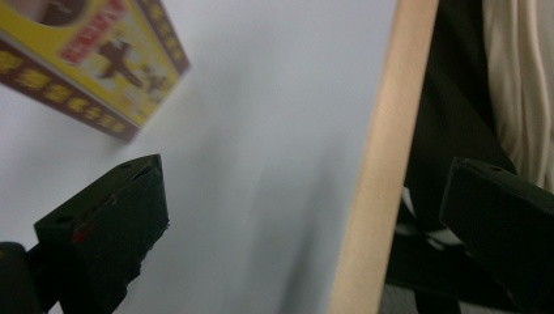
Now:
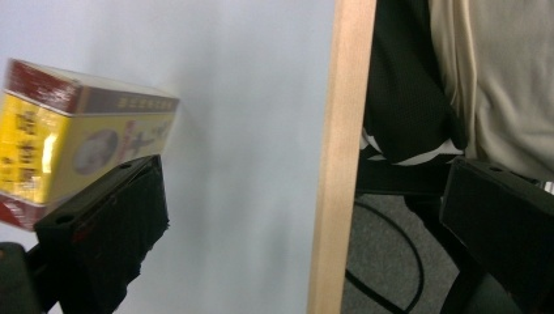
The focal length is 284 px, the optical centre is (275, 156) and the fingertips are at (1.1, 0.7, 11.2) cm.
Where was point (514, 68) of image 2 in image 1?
out of view
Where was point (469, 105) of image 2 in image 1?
[538, 163]
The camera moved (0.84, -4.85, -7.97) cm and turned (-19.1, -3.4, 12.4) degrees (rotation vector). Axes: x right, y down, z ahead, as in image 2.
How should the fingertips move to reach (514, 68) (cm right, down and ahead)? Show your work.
Match in image 1: out of view, so can't triangulate
Depth: about 21.1 cm
Right of the camera: about 17.9 cm
Down from the camera: about -6.6 cm
From the fingertips = (right, down, depth) - fingertips = (17.9, -6.6, 21.1) - (1.1, 0.7, 11.2) = (16.8, -7.3, 9.9) cm
Between the fingers? no
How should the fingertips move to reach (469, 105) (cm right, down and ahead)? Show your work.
Match in image 1: (538, 163)
Lens distortion: small
Without the rotation = (538, 163) rotated by (19.1, 3.4, -12.4) degrees = (581, -6)
Disparity in x = 581 - 469 = 112 px
Pixels from centre = 581 - 275 = 306 px
Depth = (focal length * move right - pixels from centre * move ahead) / disparity = (284 * 0.84 - 306 * (-7.97)) / 112 = (238.56 - (-2438.82)) / 112 = 2677.38 / 112 = 23.9 cm
Right of the camera: about 16.5 cm
Down from the camera: about -4.4 cm
From the fingertips = (right, down, depth) - fingertips = (16.5, -4.4, 23.9) - (1.1, 0.7, 11.2) = (15.4, -5.1, 12.7) cm
Between the fingers? no
